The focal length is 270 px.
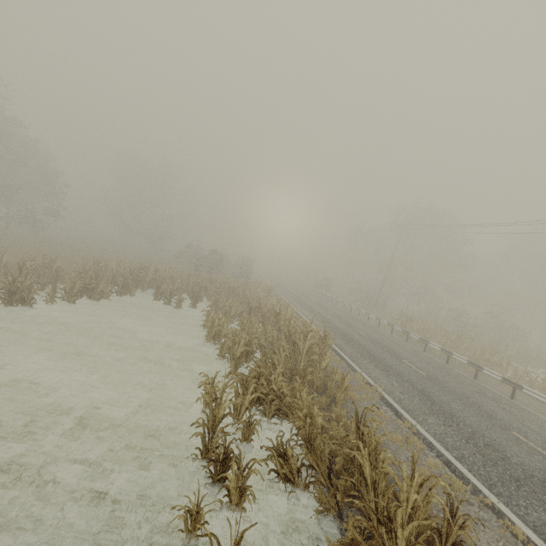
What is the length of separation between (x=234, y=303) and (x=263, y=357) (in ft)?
21.4

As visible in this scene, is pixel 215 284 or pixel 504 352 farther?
pixel 504 352

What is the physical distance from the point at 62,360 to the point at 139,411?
4031 mm

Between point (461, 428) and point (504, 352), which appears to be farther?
point (504, 352)

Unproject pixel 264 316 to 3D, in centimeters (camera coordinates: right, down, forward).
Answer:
(-51, 249, 1545)

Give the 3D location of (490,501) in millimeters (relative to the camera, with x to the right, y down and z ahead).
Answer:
(4632, 4869, 5824)

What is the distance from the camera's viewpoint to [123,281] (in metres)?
17.0

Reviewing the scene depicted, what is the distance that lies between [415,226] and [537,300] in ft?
64.9

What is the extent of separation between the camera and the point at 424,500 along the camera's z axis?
4121 mm

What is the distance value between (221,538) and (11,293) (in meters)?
12.9

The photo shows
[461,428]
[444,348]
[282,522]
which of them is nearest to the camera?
[282,522]

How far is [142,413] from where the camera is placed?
7.64 m

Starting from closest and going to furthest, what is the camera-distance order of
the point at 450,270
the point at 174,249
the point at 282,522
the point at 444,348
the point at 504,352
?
the point at 282,522 < the point at 444,348 < the point at 504,352 < the point at 450,270 < the point at 174,249

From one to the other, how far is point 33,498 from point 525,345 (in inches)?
1252

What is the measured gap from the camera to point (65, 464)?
18.3 feet

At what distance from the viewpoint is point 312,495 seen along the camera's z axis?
574cm

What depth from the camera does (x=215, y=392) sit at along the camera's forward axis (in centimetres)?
662

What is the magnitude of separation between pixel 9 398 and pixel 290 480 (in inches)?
292

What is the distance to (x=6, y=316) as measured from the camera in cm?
1159

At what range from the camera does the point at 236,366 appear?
966cm

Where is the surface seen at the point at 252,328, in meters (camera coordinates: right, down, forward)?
(-0.95, 2.65, 12.94)

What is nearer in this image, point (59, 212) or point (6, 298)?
point (6, 298)
